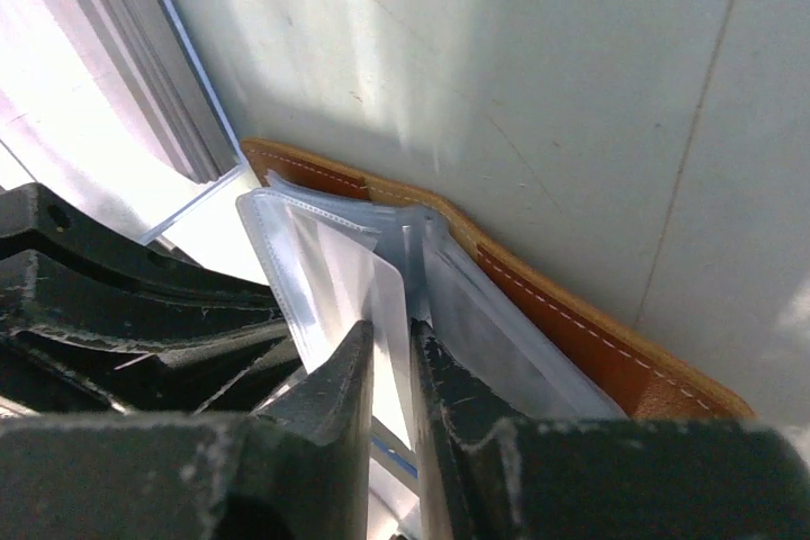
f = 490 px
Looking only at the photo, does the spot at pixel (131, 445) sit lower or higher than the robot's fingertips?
lower
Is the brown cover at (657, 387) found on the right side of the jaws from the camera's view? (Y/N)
Y
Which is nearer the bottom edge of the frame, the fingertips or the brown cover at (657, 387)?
the brown cover at (657, 387)
